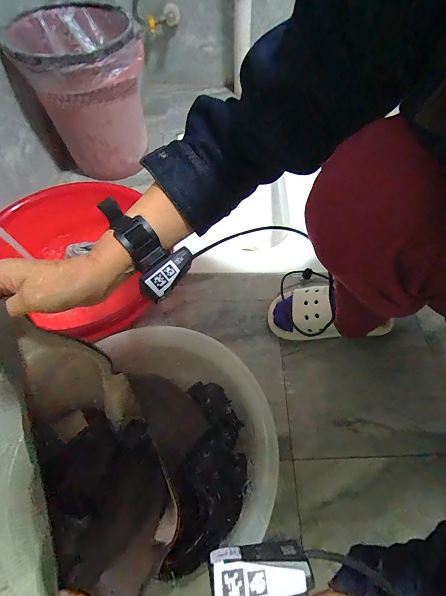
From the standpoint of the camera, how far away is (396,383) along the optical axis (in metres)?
0.552

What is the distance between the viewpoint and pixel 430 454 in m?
0.492

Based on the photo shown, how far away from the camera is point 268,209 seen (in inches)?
32.61

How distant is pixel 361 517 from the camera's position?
1.450 ft

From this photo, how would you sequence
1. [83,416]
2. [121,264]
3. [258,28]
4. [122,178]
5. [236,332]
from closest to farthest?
[121,264] → [83,416] → [236,332] → [122,178] → [258,28]

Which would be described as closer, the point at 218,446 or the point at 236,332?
the point at 218,446

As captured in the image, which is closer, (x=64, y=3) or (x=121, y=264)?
(x=121, y=264)

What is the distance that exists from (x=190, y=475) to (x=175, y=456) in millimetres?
29

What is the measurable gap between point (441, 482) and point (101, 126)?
0.955m

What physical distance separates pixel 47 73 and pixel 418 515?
990mm

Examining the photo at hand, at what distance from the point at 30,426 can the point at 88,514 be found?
4.82 inches

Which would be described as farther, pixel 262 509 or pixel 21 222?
pixel 21 222

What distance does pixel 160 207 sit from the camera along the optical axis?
0.336 metres

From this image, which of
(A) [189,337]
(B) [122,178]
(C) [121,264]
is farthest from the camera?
(B) [122,178]

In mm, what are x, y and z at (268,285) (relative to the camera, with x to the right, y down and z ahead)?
(102, -27, 647)

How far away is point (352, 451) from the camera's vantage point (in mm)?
493

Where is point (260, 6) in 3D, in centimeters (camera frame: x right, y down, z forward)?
(11.6, -88.8, 86.2)

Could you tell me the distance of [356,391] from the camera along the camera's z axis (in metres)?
0.543

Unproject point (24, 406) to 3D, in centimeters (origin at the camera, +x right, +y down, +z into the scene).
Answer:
(-23.6, 12.9, 37.3)

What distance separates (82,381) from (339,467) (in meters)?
0.417

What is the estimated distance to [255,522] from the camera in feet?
1.160

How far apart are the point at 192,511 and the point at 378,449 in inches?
12.88

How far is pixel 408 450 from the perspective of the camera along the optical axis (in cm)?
49.5
